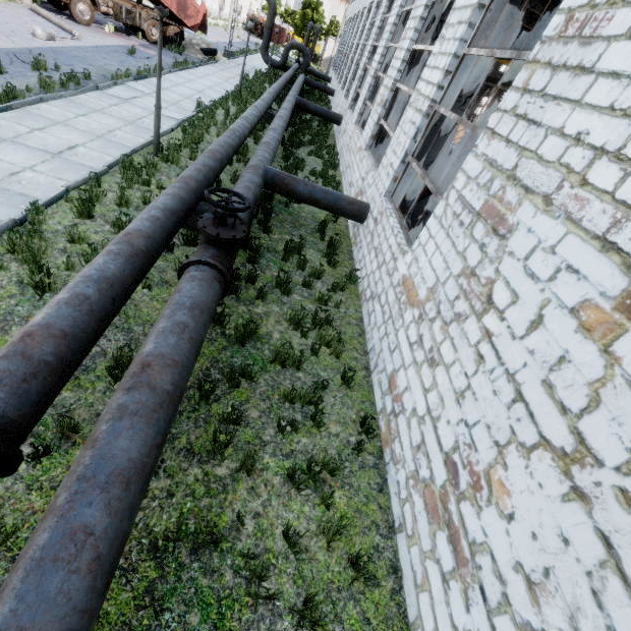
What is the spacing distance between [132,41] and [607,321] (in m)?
28.3

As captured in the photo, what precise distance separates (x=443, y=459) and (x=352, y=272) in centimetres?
503

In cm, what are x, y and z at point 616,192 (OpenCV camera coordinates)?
(236, -96, 255)

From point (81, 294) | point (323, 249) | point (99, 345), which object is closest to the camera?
point (81, 294)

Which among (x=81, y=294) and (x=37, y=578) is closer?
(x=37, y=578)

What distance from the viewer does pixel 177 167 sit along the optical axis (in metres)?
9.46

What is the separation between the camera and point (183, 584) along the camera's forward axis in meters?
3.03

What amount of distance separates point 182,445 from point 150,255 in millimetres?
2544

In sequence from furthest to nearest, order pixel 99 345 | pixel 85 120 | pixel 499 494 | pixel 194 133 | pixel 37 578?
pixel 194 133, pixel 85 120, pixel 99 345, pixel 499 494, pixel 37 578

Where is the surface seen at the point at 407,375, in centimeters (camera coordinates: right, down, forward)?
(135, 87, 476)

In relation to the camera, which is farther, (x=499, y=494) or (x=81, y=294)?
(x=81, y=294)

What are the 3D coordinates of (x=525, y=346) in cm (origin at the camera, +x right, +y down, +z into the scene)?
(192, 28, 296)

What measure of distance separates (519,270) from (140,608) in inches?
180

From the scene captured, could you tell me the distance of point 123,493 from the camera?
2.35 metres

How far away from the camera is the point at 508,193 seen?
374cm

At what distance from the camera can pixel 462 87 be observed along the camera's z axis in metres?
7.14

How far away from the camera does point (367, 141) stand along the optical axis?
37.3ft

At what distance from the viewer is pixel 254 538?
348 centimetres

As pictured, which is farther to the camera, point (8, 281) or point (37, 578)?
point (8, 281)

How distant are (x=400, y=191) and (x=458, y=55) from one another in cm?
294

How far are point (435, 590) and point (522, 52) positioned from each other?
6.64 m

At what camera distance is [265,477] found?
3976mm

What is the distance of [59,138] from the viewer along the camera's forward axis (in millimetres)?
8261
